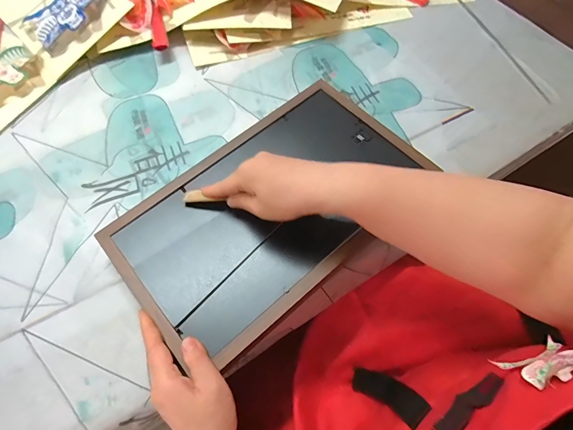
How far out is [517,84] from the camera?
53.8 cm

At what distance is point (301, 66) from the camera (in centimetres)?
55.1

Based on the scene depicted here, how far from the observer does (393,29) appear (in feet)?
1.944

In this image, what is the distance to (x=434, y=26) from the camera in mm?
601

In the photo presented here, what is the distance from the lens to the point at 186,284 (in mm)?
347

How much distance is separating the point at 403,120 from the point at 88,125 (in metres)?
0.461

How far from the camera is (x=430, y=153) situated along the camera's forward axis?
48.4 cm

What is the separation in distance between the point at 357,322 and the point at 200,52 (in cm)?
48.1

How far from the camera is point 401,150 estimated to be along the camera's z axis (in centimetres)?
42.3

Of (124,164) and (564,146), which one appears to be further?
(564,146)

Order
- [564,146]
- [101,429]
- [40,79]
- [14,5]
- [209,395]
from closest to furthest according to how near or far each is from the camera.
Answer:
[209,395] → [101,429] → [40,79] → [14,5] → [564,146]

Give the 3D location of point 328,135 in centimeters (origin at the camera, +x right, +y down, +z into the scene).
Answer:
(5.2, -10.1, 44.2)

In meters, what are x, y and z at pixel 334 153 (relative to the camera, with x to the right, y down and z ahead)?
(0.059, -0.077, 0.435)

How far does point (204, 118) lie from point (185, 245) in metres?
0.217

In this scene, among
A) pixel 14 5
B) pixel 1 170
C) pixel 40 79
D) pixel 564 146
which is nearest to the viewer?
pixel 1 170

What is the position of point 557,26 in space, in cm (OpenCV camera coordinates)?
(42.6, -29.9, 57.4)

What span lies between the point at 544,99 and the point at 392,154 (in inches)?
11.00

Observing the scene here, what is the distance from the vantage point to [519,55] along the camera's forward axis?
0.559m

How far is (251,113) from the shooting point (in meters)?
0.503

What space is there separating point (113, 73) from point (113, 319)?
39.9 centimetres

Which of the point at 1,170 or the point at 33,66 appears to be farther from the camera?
the point at 33,66

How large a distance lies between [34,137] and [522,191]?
59.8cm

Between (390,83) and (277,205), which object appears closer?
(277,205)
